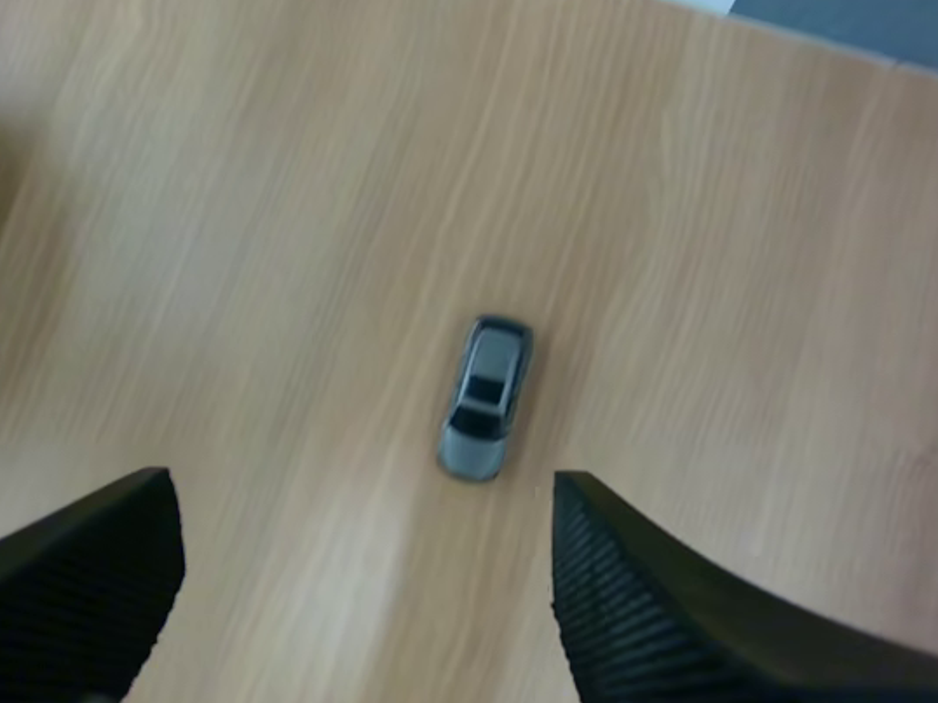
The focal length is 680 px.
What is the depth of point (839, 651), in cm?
6.1
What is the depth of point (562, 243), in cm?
29.5
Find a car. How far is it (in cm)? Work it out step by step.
Position in the image: (501, 344)
Endpoints: (463, 479), (506, 319)
Size in the image = √((506 - 463)² + (479 - 319)²) = 166 px
Real size ≈ 6.6 cm
Distance = focal length × real size / size in the image = 680 × 6.6 / 166 = 27.0 cm
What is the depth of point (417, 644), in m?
0.27
